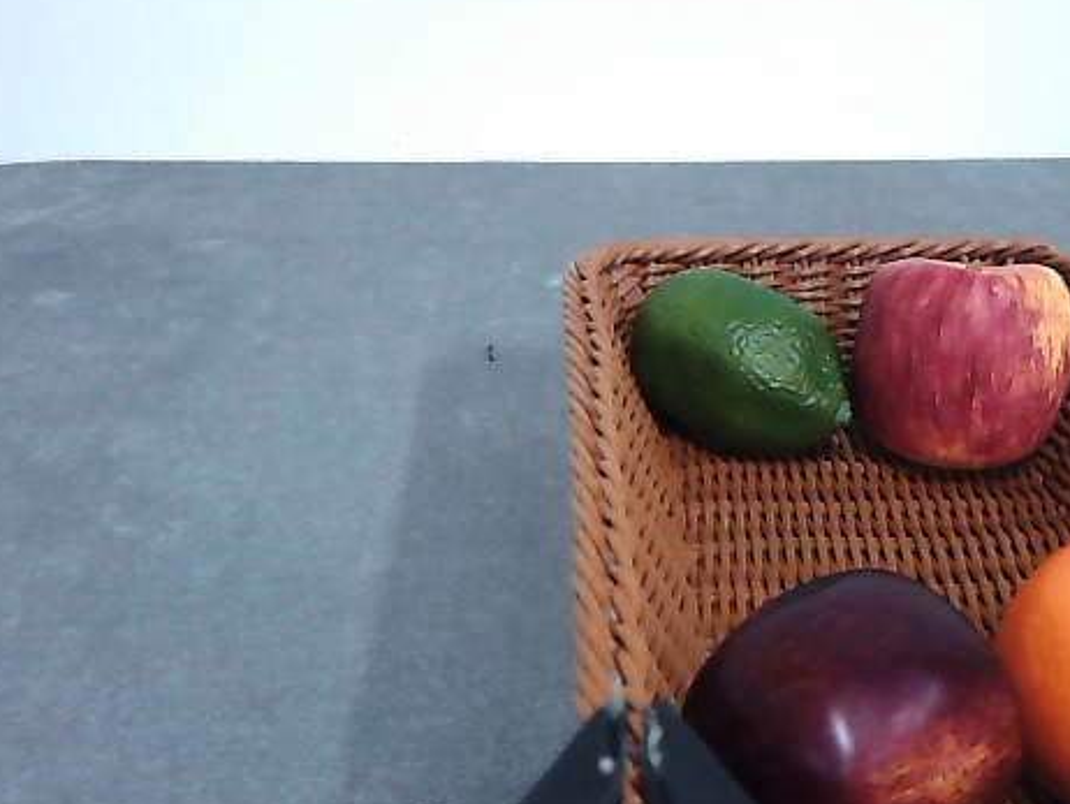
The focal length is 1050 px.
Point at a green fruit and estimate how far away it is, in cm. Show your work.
Position in the image: (737, 357)
Endpoints: (634, 322), (849, 416)
Apparent size = √((849 − 634)² + (416 − 322)²) = 235 px
Physical size ≈ 8.2 cm
Distance = focal length × physical size / apparent size = 1050 × 8.2 / 235 = 36.6 cm
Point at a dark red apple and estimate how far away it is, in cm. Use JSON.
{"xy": [860, 707], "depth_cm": 19.8}
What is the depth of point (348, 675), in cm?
29.7
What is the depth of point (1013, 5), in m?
0.667
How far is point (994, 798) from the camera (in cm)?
20.7
